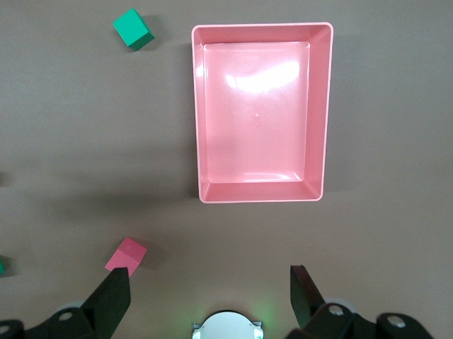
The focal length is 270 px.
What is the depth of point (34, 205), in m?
0.65
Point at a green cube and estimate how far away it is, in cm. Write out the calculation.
Position in the image: (133, 28)
Opposite edges: (121, 38), (144, 22)
Size in the image = sqrt((144 - 121)**2 + (38 - 22)**2) = 28 px
Physical size ~ 5.3 cm
Distance from the camera = focal length * physical size / size in the image = 270 * 5.3 / 28 = 51.1 cm
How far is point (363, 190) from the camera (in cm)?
63.5
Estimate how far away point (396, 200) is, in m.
0.64
